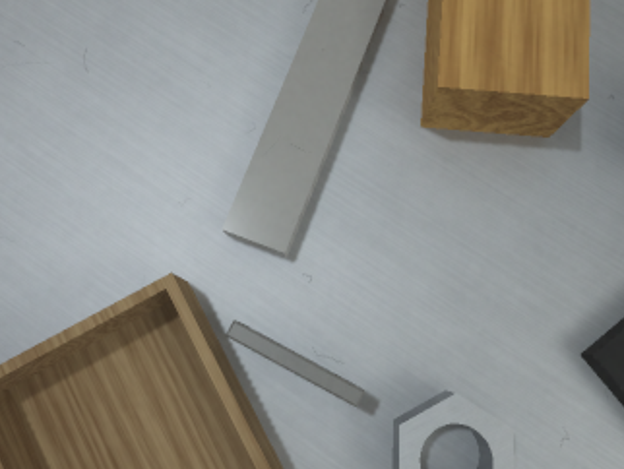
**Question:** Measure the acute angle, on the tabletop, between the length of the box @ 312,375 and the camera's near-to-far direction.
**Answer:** 57°.

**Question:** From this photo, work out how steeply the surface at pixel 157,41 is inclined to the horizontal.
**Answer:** 0°.

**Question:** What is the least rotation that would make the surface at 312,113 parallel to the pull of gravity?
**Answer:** 90°.

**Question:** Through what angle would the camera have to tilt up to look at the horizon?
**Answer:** 80°.

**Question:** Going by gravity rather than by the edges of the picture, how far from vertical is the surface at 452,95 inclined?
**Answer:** 2°.

